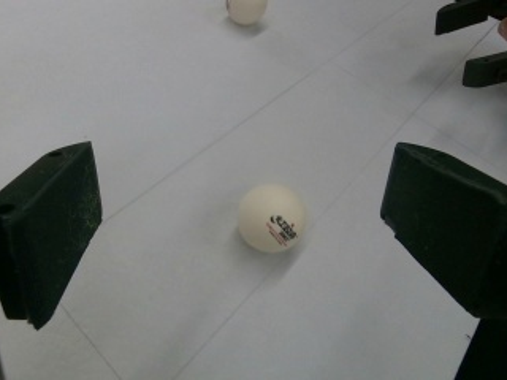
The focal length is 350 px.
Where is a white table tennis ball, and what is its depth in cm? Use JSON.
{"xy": [273, 212], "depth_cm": 18.4}
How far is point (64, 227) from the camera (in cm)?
7.9
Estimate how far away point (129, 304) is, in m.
0.183
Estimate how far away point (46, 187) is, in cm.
7.2
